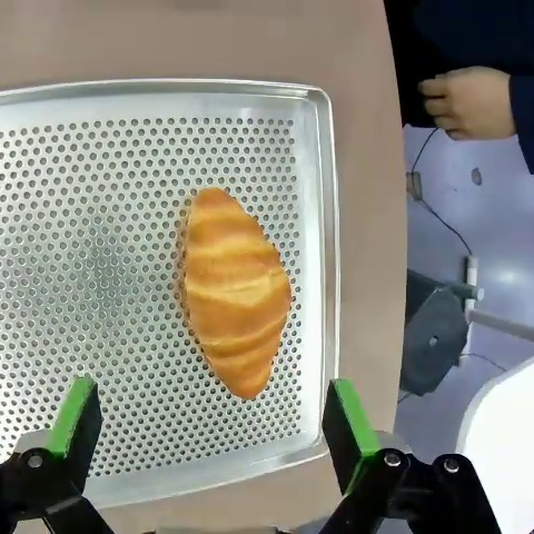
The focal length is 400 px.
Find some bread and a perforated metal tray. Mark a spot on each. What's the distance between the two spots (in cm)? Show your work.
Bread: pixel (238, 294), depth: about 23.7 cm
Perforated metal tray: pixel (18, 214), depth: about 23.8 cm
Offset in the image plane: about 14.9 cm
Depth offset = 23.8 - 23.7 = 0.1 cm
Straight-line distance = sqrt(offset in the image plane^2 + depth offset^2) = sqrt(14.9^2 + 0.1^2) = 14.9 cm
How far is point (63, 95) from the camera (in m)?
0.232
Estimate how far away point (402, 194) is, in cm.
32.1
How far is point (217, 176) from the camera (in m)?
0.272
